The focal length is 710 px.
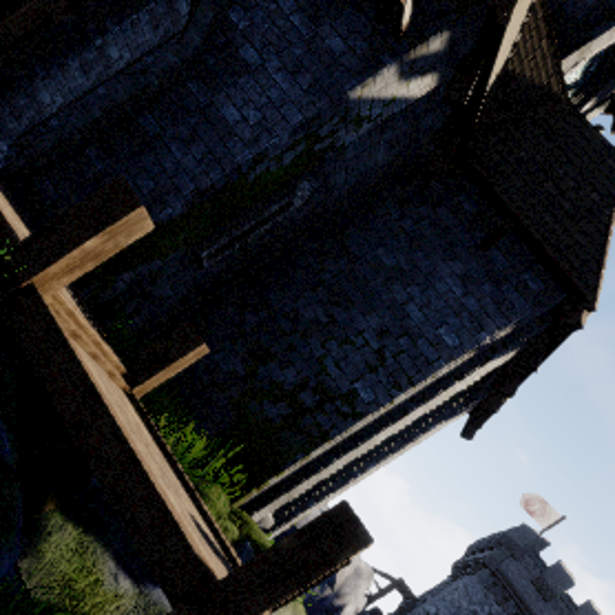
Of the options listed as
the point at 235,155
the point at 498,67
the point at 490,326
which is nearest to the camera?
the point at 235,155

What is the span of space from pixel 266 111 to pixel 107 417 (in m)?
5.15

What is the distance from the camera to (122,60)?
1398 centimetres

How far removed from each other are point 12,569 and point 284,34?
7.04 m

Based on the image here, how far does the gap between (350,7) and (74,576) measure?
7355 mm

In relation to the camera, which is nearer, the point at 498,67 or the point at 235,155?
the point at 235,155

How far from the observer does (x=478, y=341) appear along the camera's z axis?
1104 cm

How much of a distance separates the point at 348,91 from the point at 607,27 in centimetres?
769

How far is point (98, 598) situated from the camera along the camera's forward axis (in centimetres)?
681

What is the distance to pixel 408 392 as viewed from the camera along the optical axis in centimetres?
1084

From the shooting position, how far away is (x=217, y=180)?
28.5 feet

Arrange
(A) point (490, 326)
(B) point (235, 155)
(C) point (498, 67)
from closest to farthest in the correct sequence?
1. (B) point (235, 155)
2. (A) point (490, 326)
3. (C) point (498, 67)

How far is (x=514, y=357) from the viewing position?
13.4m

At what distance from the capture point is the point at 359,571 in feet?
60.2

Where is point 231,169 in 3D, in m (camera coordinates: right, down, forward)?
(-0.94, -1.53, 8.71)

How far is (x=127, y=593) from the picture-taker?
719 centimetres

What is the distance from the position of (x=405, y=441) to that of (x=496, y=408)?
190cm

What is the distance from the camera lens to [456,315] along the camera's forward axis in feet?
36.8

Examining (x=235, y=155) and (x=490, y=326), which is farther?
(x=490, y=326)

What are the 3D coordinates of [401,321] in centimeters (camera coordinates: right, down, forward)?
(137, 31, 1118)

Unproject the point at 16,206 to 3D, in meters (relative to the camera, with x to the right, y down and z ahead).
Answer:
(-3.35, -1.11, 8.11)

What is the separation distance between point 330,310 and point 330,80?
136 inches
